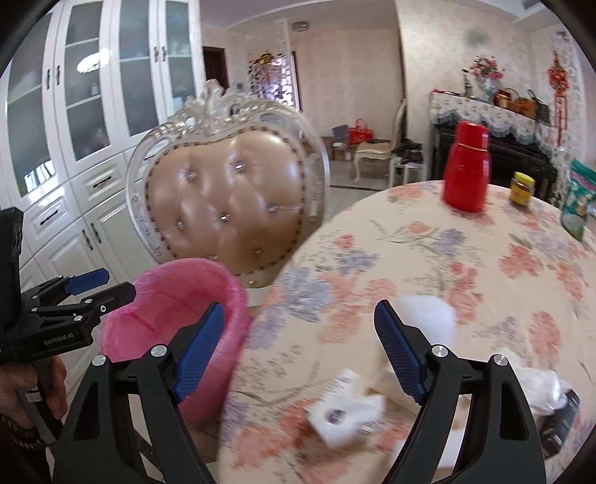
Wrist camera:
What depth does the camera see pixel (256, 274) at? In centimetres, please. about 66.4 centimetres
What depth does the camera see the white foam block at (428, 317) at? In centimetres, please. about 18.2 centimetres
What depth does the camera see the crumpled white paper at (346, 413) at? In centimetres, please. about 14.7 centimetres
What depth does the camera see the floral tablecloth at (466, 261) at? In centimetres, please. about 34.3 centimetres
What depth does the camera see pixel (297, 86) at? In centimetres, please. about 342.2 centimetres
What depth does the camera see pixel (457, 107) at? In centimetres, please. about 150.0 centimetres
